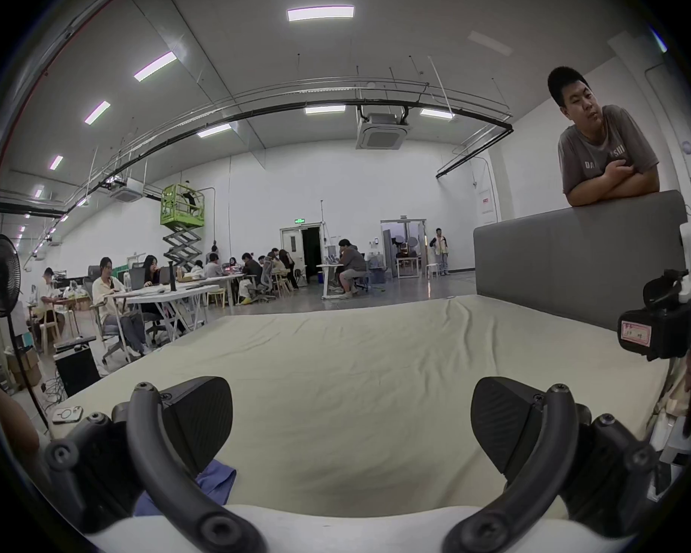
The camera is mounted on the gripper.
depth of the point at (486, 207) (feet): 21.7
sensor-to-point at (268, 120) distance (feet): 16.6
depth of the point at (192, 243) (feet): 21.7
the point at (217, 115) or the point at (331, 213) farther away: point at (331, 213)
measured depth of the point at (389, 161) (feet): 22.6
